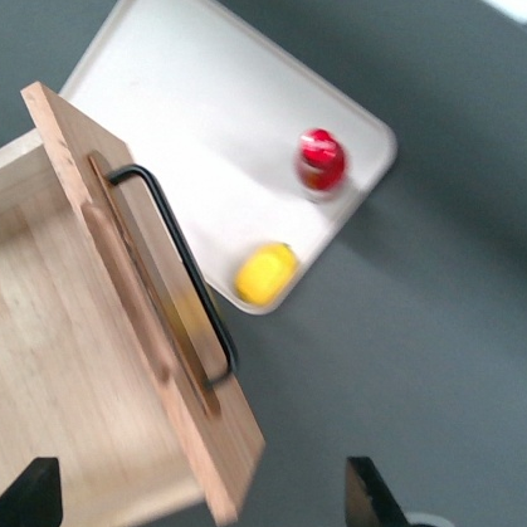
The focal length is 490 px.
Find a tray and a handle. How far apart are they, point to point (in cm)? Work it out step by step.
Tray: pixel (210, 103), depth: about 59.1 cm
Handle: pixel (179, 242), depth: about 32.2 cm
Offset across the image: about 20.2 cm
Depth offset = 59.1 - 32.2 = 26.9 cm
Distance = sqrt(offset across the image^2 + depth offset^2) = sqrt(20.2^2 + 26.9^2) = 33.6 cm
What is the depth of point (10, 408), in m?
0.41
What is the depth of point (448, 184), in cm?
54.9
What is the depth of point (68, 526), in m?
0.37
